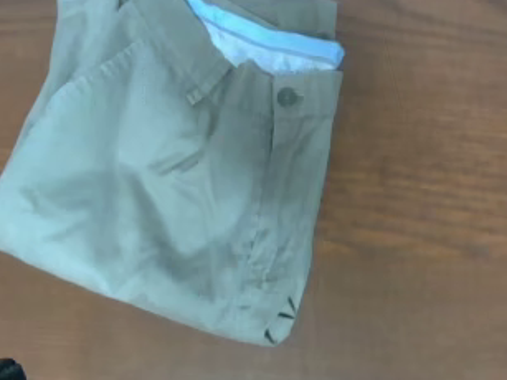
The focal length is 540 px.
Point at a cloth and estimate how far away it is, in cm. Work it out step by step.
Position in the image: (154, 202)
Opposite edges: (42, 90), (322, 183)
Size in the image = sqrt((322 - 42)^2 + (183 - 90)^2) = 295 px
Physical size: about 24.7 cm
Depth = focal length * physical size / size in the image = 540 * 24.7 / 295 = 45.2 cm
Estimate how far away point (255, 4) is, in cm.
48.7
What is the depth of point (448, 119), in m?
0.471
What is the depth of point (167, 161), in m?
0.433
